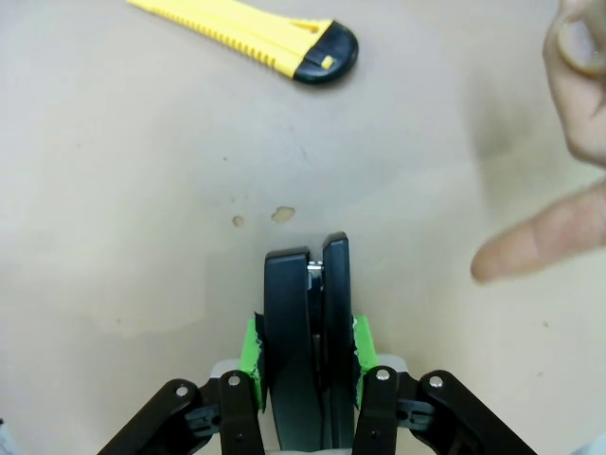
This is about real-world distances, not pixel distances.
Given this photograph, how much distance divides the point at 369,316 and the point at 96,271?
0.492 feet

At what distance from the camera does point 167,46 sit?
15.9 cm

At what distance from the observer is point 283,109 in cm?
16.0

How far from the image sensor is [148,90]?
16.1 centimetres

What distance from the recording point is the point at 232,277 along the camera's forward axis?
0.166 m

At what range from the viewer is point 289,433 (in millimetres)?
142

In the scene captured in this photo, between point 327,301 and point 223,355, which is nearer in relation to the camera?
point 327,301

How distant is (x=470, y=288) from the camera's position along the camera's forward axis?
162 mm

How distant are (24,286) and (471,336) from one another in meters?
0.274

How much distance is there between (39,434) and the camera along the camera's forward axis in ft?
0.595

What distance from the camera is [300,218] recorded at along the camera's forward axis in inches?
6.41

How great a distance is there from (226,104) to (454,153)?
0.382 ft

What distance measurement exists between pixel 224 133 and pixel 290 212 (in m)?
0.051

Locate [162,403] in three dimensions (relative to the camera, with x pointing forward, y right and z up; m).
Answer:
(0.096, -0.045, -0.054)

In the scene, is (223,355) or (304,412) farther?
(223,355)

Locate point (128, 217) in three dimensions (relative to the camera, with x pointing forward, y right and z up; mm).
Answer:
(166, -92, 10)

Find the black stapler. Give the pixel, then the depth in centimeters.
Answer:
(305, 314), 14.0 centimeters
